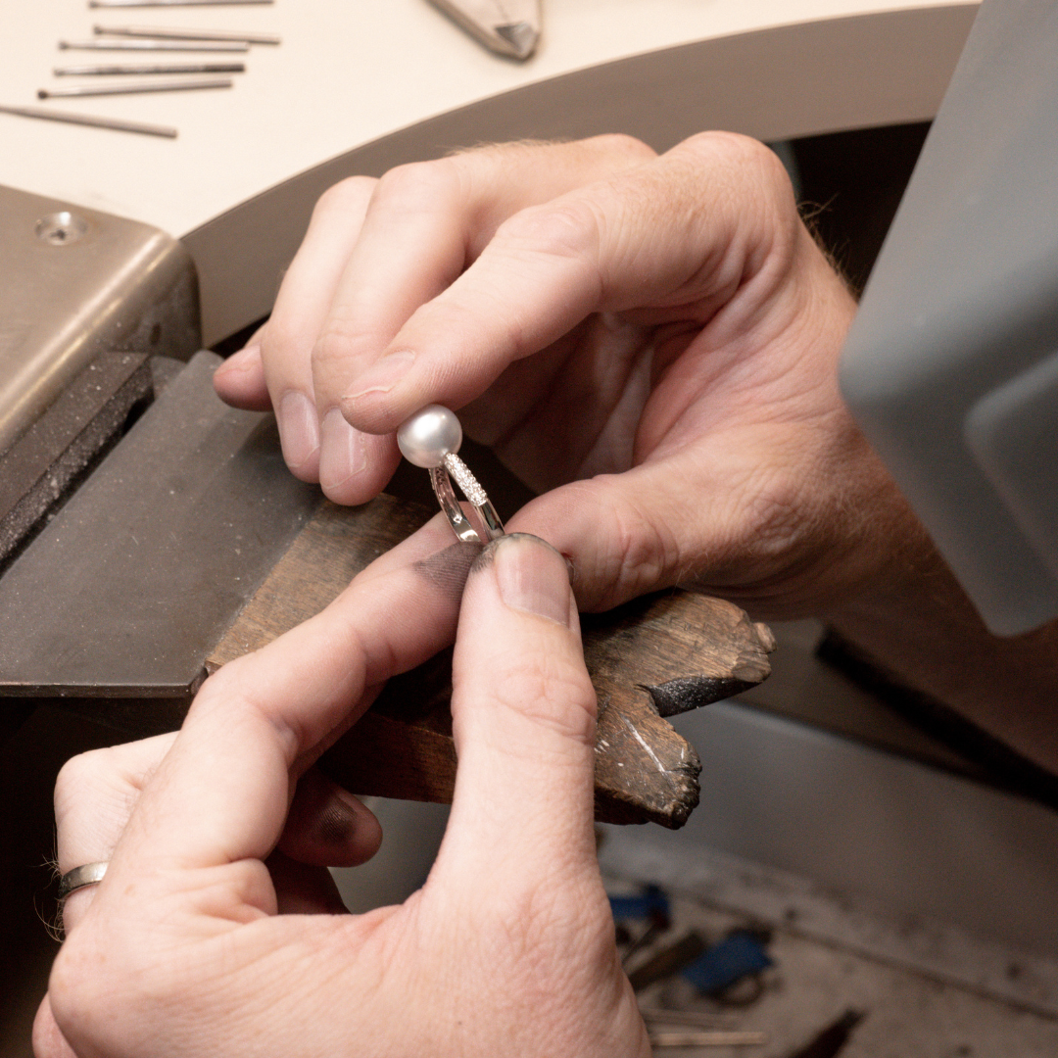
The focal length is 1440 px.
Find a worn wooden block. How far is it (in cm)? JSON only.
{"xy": [618, 664], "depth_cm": 22.4}
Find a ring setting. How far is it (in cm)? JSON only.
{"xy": [446, 467], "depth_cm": 22.1}
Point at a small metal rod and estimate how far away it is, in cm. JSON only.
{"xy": [134, 88], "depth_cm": 32.5}
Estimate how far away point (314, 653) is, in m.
0.208
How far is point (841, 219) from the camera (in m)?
0.411
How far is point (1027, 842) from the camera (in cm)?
39.4
